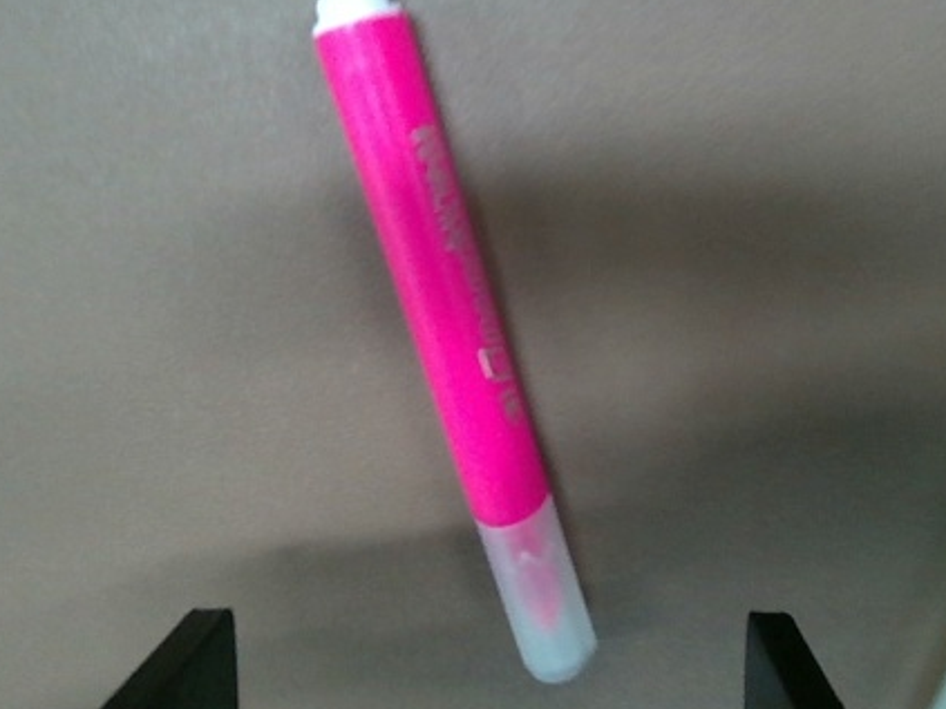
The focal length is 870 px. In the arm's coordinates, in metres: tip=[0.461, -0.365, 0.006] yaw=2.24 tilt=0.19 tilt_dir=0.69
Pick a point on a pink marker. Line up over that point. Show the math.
Pink marker: pixel (370, 54)
Going straight down, the gripper lands at: (496, 600)
Error right in the image ≈ -0.017 m
Error up in the image ≈ 0.105 m
Image right, in the arm's axes = (cos(yaw), sin(yaw)) = (cos(2.24), sin(2.24)) = (-0.620, 0.784)
Image up, in the arm's axes = (-sin(yaw), cos(yaw)) = (-0.784, -0.620)
Move = error right * image right + error up * image up = -0.017 * (-0.620, 0.784) + 0.105 * (-0.784, -0.620) = (-0.072, -0.078) m
Goal = tip + move = (0.461, -0.365) + (-0.072, -0.078) = (0.389, -0.443) m
Length of the move = sqrt((-0.072)^2 + (-0.078)^2) = 0.106 m
Lined up before moving (within 0.02 m)? 0.106 >= 0.02, so no
